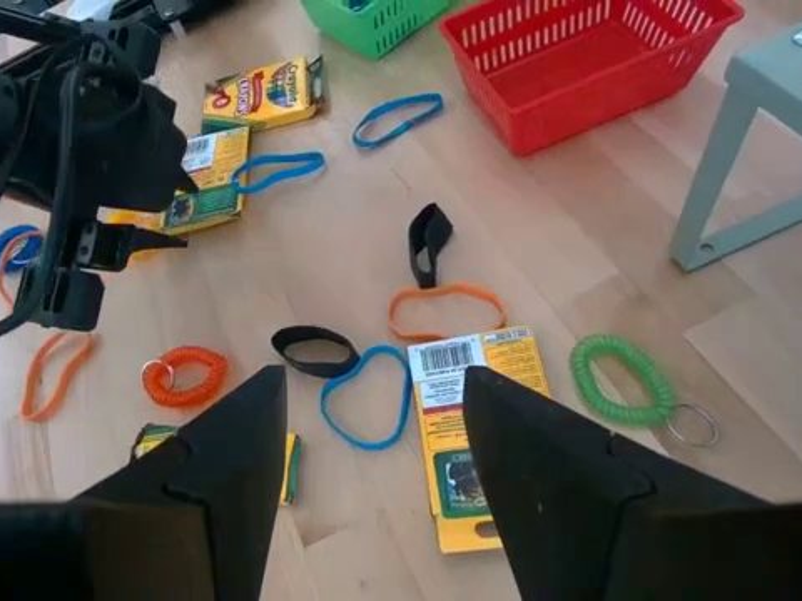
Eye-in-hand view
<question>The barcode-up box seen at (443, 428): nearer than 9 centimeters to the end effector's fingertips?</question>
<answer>no</answer>
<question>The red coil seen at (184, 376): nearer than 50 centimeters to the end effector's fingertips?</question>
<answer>yes</answer>
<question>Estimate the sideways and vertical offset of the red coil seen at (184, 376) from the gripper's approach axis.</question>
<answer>11.0 centimeters to the left, 12.1 centimeters down</answer>
